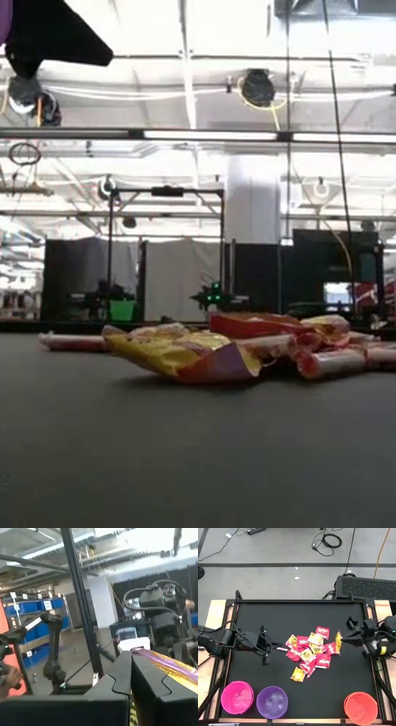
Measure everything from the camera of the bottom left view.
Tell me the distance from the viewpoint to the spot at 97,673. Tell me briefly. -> I'd estimate 2.6 feet.
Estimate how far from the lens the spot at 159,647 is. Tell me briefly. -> Approximately 1.3 feet.
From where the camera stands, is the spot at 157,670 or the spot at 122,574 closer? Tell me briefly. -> The spot at 157,670, I think.
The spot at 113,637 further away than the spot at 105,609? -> No
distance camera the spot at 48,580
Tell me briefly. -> I'd estimate 17.7 feet.
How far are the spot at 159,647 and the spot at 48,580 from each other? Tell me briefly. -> Roughly 17.9 feet in a straight line.
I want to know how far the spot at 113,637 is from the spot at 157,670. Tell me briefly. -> It comes to 9.1 feet.
